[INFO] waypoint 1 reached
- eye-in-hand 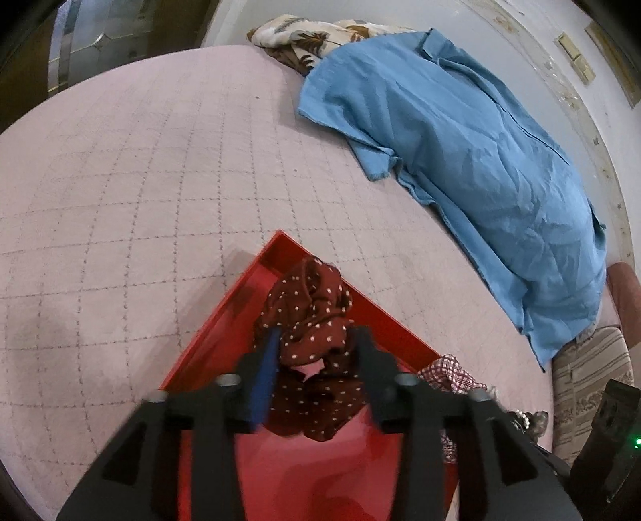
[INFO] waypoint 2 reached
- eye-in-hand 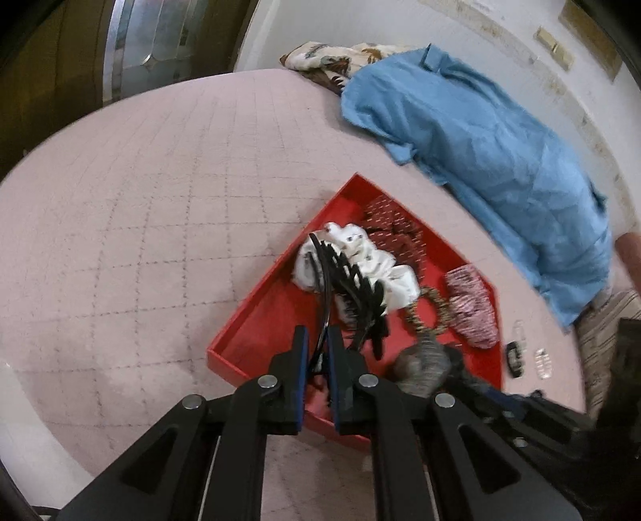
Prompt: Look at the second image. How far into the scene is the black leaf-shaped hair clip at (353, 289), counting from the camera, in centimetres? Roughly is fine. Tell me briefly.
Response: 15 cm, roughly.

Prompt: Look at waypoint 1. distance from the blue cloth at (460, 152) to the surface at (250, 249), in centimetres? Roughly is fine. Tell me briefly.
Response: roughly 38 cm

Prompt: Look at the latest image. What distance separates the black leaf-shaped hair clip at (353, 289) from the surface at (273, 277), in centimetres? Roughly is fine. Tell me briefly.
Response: approx 5 cm

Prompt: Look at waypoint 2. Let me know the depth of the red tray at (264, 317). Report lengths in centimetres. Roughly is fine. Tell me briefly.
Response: Around 15 cm.

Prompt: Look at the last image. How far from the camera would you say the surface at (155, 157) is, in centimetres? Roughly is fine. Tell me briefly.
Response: The camera is 20 cm from the surface at (155, 157).

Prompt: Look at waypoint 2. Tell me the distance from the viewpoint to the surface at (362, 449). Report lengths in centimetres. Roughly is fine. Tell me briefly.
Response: 12 cm.

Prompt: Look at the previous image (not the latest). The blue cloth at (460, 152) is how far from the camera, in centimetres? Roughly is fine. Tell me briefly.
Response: It's about 33 cm away.

